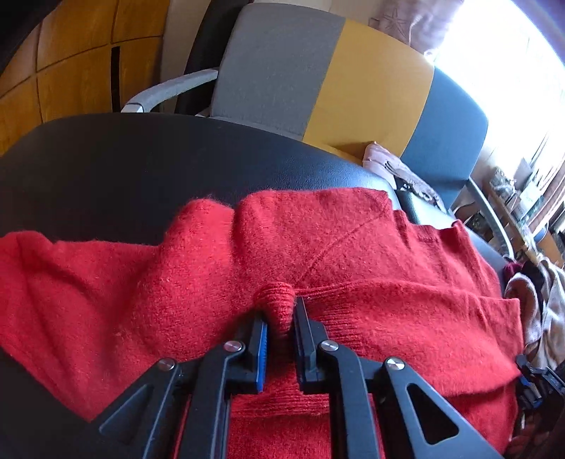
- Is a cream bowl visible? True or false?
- False.
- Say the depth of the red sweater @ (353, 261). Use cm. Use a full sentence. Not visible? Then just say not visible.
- The red sweater @ (353, 261) appears at a camera distance of 15.3 cm.
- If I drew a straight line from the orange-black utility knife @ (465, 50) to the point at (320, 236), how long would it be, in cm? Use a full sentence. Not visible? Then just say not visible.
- not visible
